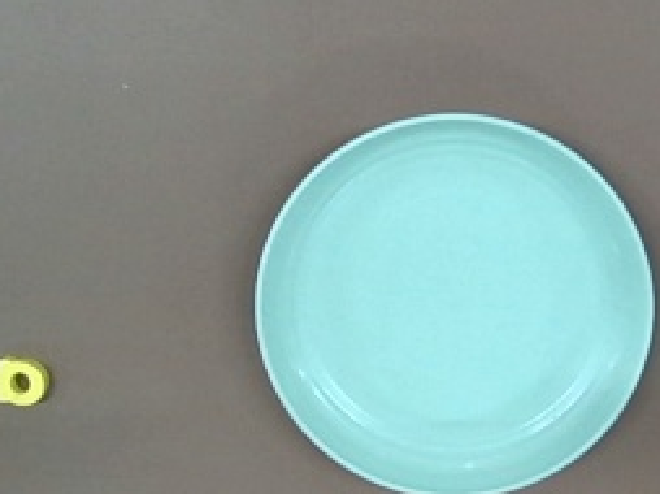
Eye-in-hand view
Give your best guess for how wide the blue plate is. Use cm. Roughly is fine. Format: JSON -> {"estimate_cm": 20}
